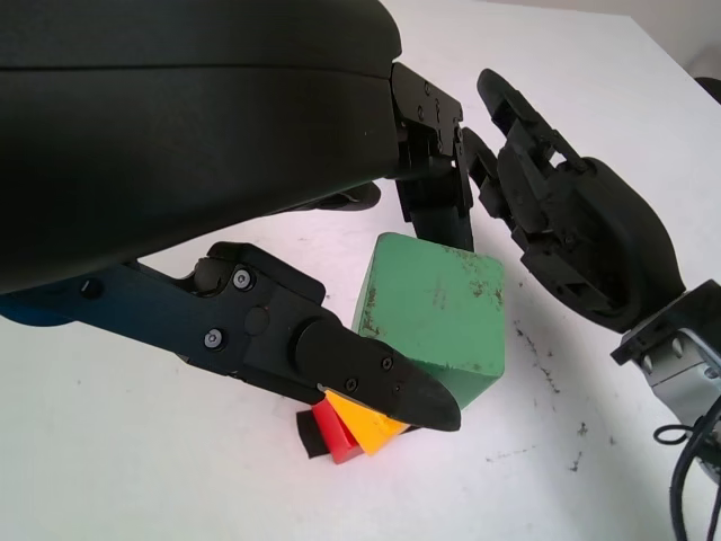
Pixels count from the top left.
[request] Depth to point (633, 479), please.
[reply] 0.309 m
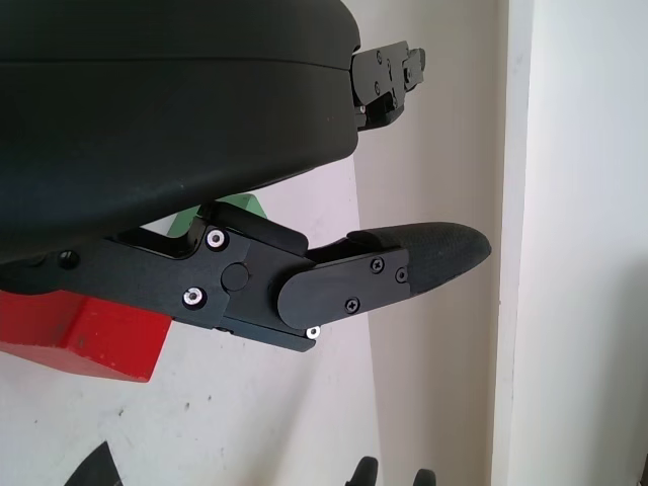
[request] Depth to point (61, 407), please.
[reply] 0.171 m
